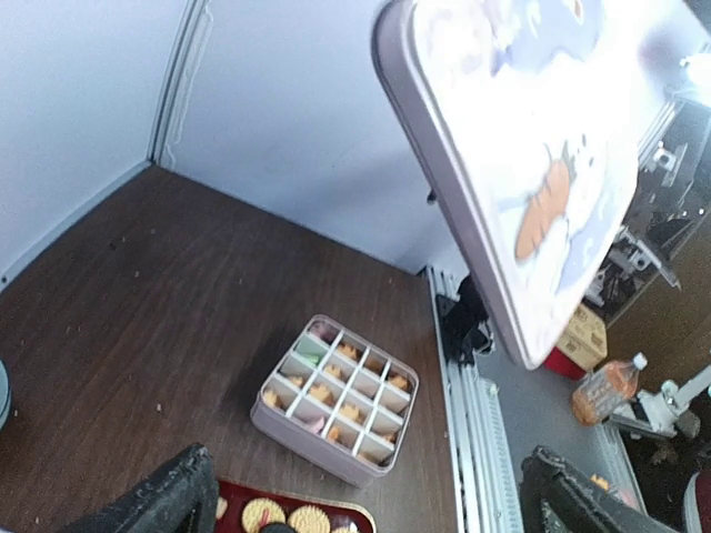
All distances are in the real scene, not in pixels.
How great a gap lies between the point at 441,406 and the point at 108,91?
0.781 m

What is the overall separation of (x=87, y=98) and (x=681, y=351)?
325.8cm

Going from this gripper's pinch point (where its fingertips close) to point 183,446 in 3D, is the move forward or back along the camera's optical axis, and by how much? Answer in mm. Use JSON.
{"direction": "forward", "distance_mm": 266}

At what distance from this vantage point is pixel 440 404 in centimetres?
59.6

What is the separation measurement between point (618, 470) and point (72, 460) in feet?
3.283

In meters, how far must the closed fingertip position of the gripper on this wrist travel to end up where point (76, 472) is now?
0.377

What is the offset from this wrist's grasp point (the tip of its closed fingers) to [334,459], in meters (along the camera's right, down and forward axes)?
(-0.036, 0.160, 0.312)

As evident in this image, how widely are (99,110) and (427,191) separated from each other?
0.682 metres

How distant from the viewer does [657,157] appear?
2.232 ft

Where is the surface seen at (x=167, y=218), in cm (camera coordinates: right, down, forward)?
(-36.6, -11.0, 62.4)

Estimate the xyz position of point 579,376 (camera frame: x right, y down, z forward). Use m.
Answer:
(0.538, 0.249, 0.812)

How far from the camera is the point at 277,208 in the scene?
2.835ft

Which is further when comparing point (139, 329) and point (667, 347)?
point (667, 347)

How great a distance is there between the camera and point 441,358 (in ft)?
2.261

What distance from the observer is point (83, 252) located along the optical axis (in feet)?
1.548

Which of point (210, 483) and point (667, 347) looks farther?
point (667, 347)

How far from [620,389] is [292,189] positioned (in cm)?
86.0

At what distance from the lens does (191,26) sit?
598 millimetres

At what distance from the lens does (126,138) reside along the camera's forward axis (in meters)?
0.613

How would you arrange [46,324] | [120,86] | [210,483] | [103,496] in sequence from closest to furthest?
[210,483]
[103,496]
[46,324]
[120,86]

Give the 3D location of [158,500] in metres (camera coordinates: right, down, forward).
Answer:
(-0.045, 0.048, 0.063)

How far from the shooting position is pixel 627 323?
8.851ft

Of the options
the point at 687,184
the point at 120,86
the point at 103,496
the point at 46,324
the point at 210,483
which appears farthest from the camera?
the point at 687,184

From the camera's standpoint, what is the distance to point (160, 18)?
1.654ft

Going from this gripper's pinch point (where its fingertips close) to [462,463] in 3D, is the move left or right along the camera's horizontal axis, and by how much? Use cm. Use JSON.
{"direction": "right", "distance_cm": 15.0}

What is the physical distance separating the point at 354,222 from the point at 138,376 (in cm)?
60.1
